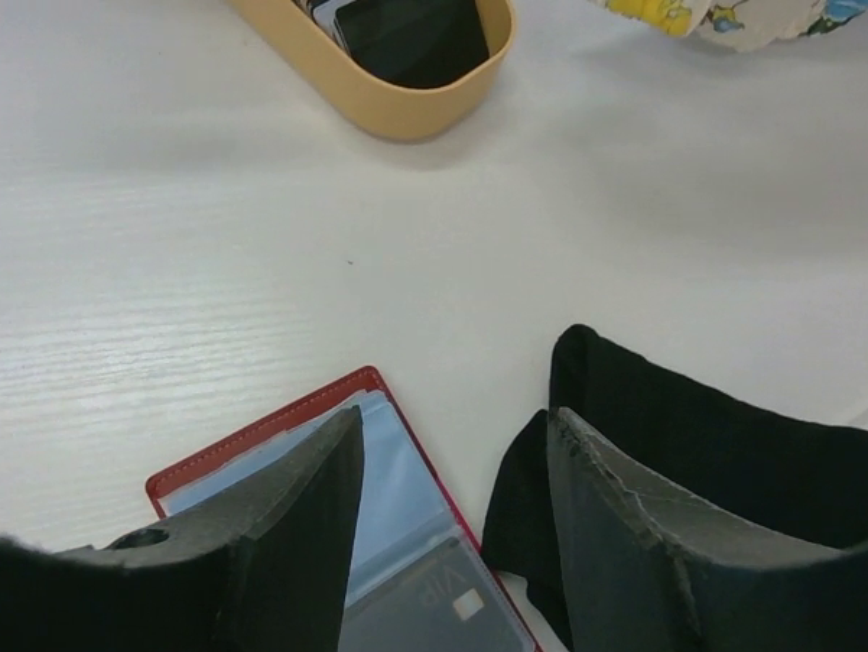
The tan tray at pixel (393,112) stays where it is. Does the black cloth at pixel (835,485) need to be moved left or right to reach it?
left
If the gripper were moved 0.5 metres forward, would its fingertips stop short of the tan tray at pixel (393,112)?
no
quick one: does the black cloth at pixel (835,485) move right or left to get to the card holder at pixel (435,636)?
left
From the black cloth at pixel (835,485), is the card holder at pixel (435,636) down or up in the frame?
down
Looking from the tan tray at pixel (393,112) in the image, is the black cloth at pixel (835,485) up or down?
down
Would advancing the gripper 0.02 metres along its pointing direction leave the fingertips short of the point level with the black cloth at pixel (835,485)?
yes
